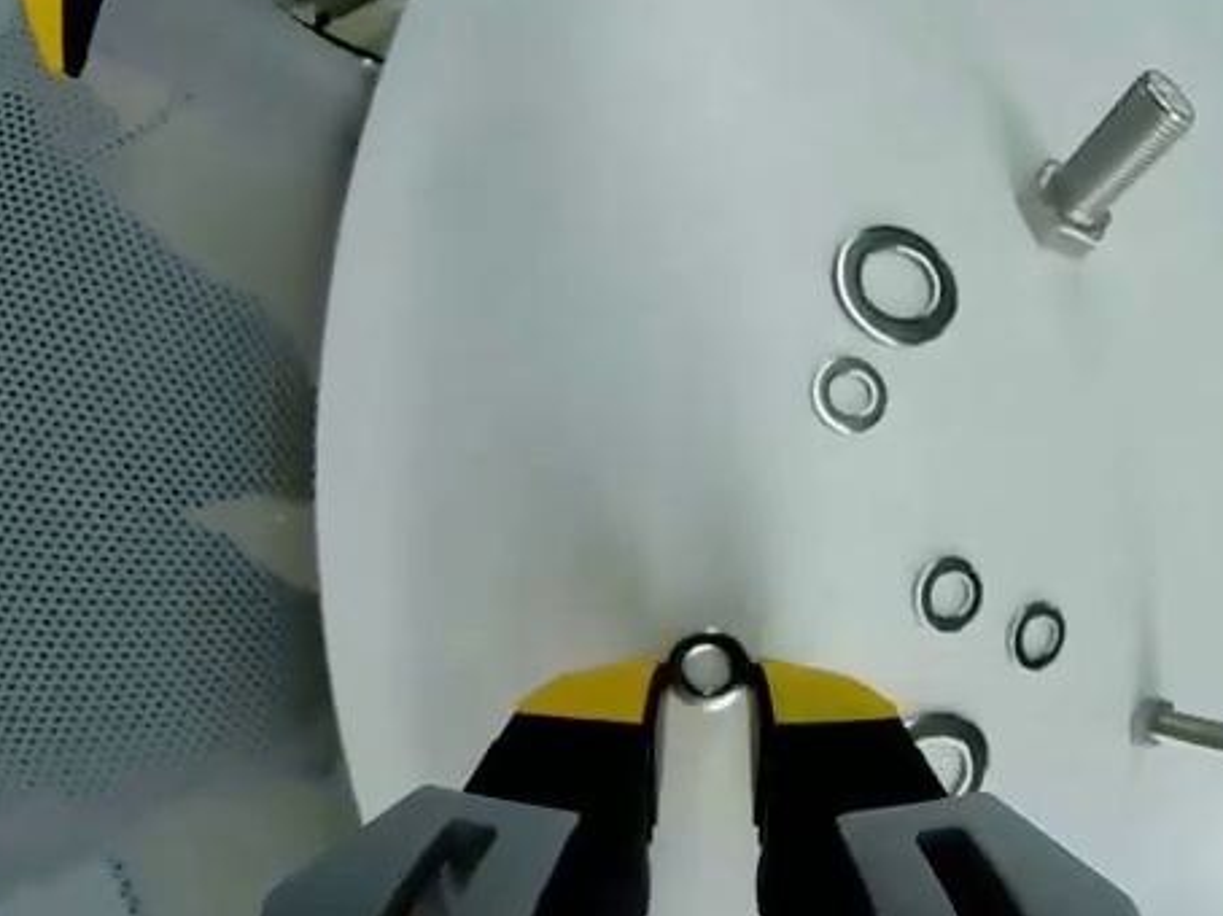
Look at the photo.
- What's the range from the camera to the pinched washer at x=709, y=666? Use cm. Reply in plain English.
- The estimated depth of the pinched washer at x=709, y=666 from the camera is 11.8 centimeters.
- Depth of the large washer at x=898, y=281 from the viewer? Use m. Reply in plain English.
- The distance from the camera to the large washer at x=898, y=281 is 0.141 meters.
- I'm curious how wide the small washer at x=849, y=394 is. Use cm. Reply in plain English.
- The span of the small washer at x=849, y=394 from edge to edge is 1.8 centimeters.
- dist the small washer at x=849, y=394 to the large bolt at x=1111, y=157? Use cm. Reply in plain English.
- Straight-line distance, the small washer at x=849, y=394 to the large bolt at x=1111, y=157: 10.2 centimeters.
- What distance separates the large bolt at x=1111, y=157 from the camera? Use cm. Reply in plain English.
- The distance from the camera to the large bolt at x=1111, y=157 is 10.9 centimeters.
